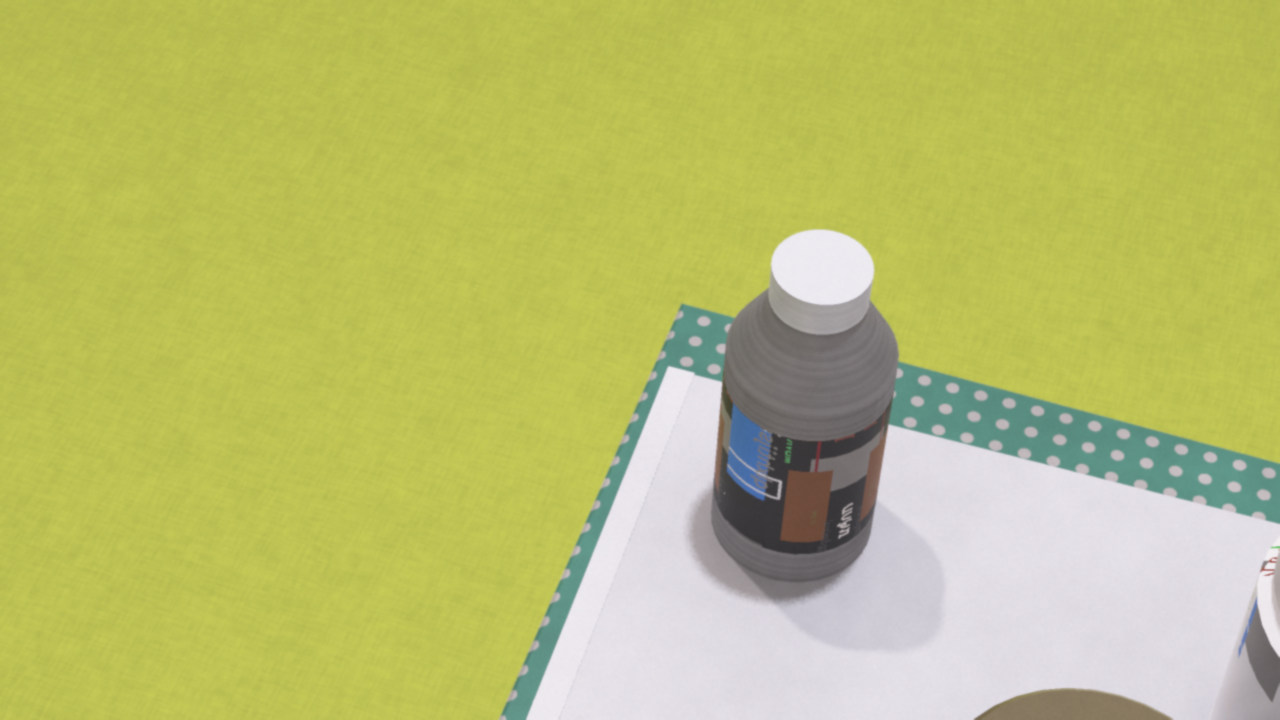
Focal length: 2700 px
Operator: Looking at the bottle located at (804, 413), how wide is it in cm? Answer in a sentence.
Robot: The width across the bottle located at (804, 413) works out to 5.1 centimetres.
